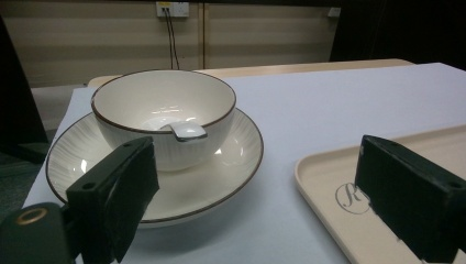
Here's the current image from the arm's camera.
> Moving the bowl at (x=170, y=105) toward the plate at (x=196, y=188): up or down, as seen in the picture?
Down.
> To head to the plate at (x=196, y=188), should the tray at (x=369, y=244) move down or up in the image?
Up.
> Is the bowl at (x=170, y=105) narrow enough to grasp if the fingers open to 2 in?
No.
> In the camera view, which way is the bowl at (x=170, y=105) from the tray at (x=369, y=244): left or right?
Left.
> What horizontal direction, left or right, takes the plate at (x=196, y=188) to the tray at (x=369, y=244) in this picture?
Right.
